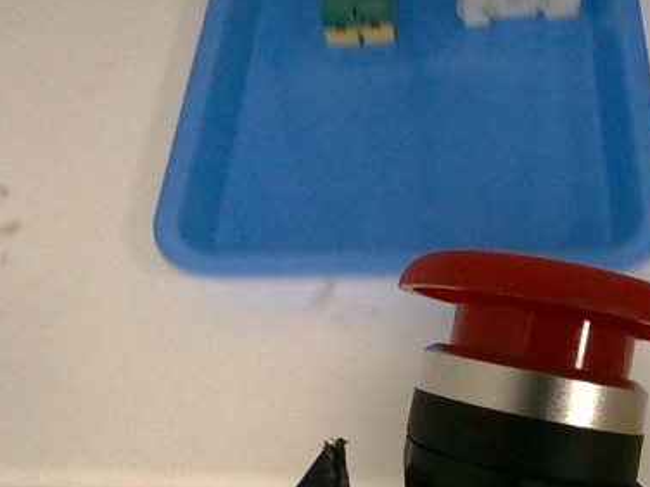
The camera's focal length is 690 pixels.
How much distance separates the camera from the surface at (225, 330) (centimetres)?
about 37.2cm
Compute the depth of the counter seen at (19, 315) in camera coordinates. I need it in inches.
about 15.9in
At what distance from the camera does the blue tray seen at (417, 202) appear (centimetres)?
about 39.0cm
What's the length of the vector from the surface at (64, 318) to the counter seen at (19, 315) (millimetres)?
about 28mm
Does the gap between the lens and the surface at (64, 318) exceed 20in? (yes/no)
no
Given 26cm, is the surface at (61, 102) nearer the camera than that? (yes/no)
no
